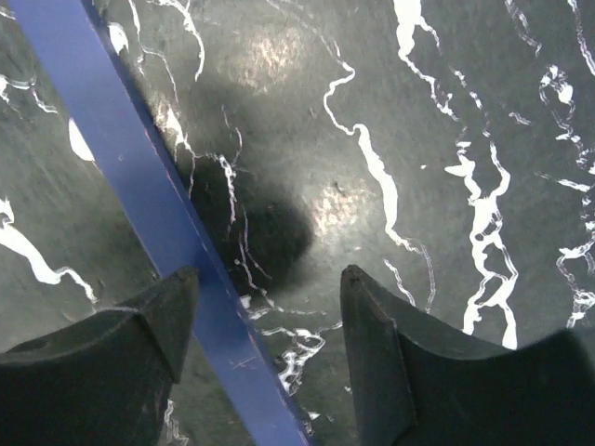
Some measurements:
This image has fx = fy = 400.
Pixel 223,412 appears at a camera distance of 8 inches.
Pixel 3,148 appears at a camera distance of 6 inches.
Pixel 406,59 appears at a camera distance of 7 inches.
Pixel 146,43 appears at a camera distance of 6 inches.
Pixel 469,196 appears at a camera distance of 7 inches.
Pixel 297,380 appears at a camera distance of 8 inches.
